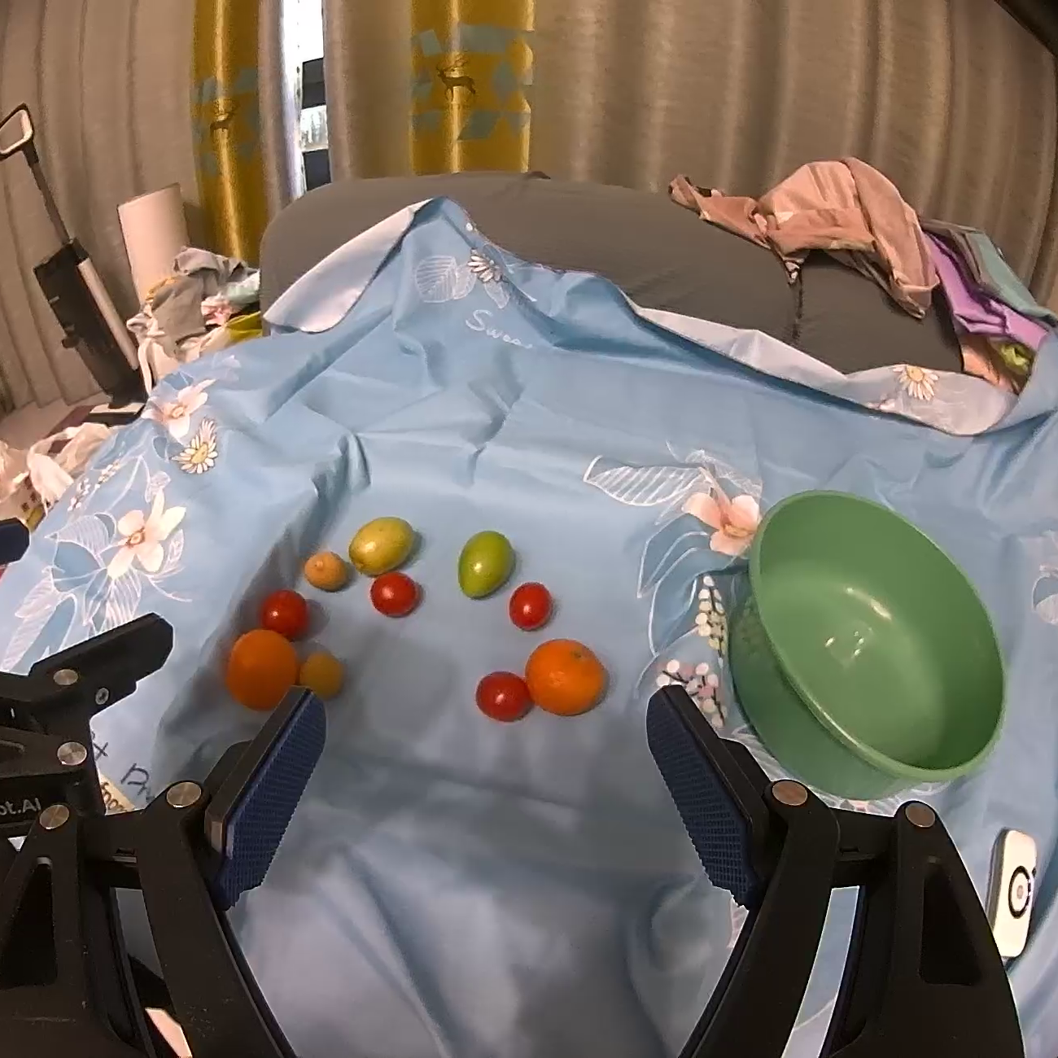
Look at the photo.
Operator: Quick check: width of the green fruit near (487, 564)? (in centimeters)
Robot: That'd be about 3.6 cm.
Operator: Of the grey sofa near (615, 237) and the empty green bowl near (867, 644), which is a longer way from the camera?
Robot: The grey sofa is deeper.
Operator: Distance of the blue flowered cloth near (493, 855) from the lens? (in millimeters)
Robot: 190 mm, roughly.
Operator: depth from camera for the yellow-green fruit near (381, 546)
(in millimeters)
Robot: That's 320 mm.
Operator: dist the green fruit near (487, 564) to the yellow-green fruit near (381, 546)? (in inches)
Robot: I'd say 2.8 in.
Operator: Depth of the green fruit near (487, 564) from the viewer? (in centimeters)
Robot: Looks like 31.1 cm.
